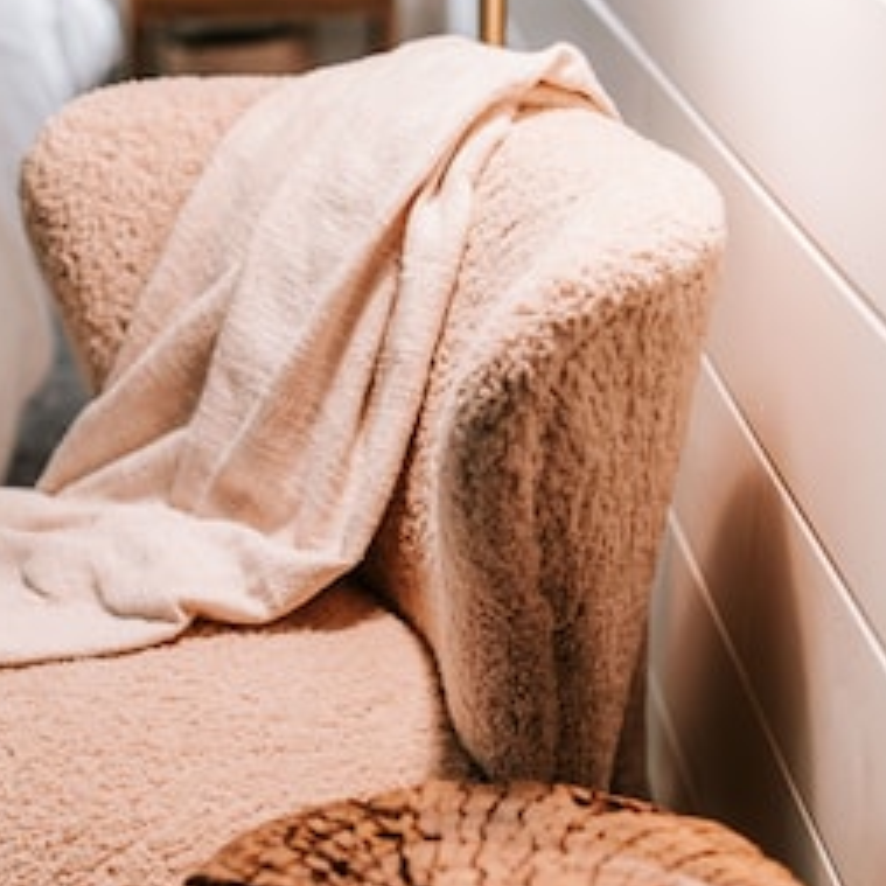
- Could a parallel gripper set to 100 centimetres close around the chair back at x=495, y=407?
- yes
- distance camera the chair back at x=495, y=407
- Depth: 2.308 metres.
